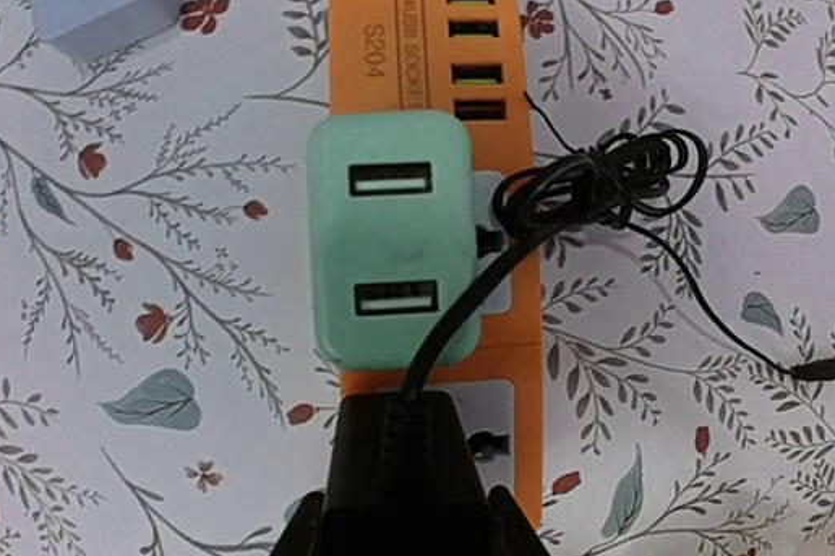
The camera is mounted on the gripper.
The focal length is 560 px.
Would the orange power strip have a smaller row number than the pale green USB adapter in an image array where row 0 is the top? yes
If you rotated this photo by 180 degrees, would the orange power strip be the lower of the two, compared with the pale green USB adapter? yes
